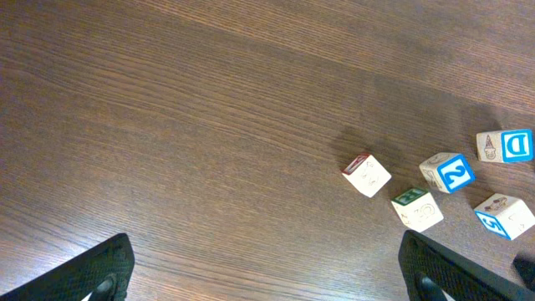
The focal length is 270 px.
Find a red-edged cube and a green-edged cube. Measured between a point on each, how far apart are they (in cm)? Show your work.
Red-edged cube: at (366, 175), depth ~ 26.3 cm
Green-edged cube: at (417, 208), depth ~ 26.4 cm
Gap in the image plane ~ 6.1 cm
Depth gap = 26.4 - 26.3 = 0.1 cm
Total distance = sqrt(gap in the image plane**2 + depth gap**2) = sqrt(6.1**2 + 0.1**2) = 6.1 cm
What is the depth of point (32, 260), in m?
0.295
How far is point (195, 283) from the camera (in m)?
0.296
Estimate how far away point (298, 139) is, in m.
0.293
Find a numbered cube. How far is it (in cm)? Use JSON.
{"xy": [448, 172], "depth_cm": 26.3}
